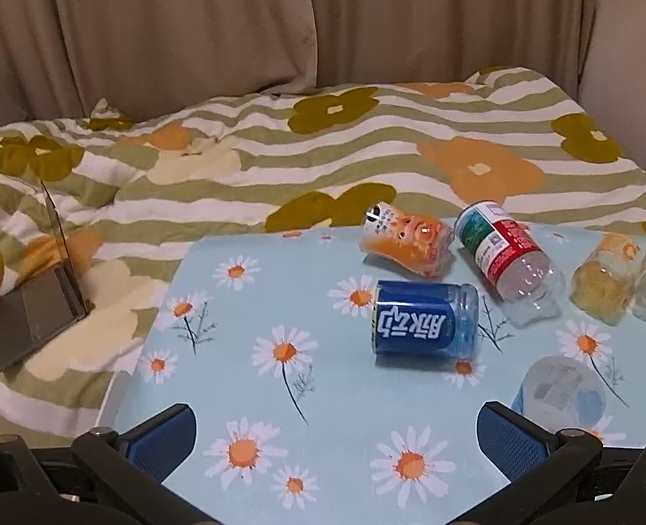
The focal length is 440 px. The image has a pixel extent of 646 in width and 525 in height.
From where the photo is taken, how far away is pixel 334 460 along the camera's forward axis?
30.9 centimetres

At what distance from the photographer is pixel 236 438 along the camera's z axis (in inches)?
13.00

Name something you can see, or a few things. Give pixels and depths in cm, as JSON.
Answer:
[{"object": "flowered striped duvet", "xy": [287, 153], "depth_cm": 106.7}, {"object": "half-open laptop", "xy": [43, 300], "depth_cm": 76.3}, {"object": "yellow cup", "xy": [604, 278], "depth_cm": 35.6}, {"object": "blue-label cup", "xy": [425, 325], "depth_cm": 33.3}, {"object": "light-blue label", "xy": [560, 392], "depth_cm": 25.6}]

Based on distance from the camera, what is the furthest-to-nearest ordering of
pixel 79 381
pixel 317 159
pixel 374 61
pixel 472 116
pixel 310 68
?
1. pixel 374 61
2. pixel 310 68
3. pixel 472 116
4. pixel 317 159
5. pixel 79 381

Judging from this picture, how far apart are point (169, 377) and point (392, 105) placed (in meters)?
0.956

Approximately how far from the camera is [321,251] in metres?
0.492

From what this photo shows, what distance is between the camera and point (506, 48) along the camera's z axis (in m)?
1.393

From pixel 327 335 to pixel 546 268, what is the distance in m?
0.213

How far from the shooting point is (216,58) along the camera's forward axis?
133.3cm

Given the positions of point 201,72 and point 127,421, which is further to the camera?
point 201,72

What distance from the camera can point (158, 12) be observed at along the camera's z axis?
1.236m

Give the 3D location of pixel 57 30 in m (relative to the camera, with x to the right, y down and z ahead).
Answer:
(-0.963, -0.873, 1.217)

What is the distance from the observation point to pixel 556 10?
1187 millimetres

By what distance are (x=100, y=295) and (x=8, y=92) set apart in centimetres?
119.7

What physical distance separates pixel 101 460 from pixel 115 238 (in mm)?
937

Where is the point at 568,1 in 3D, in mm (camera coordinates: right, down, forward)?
(813, -917, 1118)

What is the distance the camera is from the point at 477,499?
0.270 meters

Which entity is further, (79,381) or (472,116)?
(472,116)
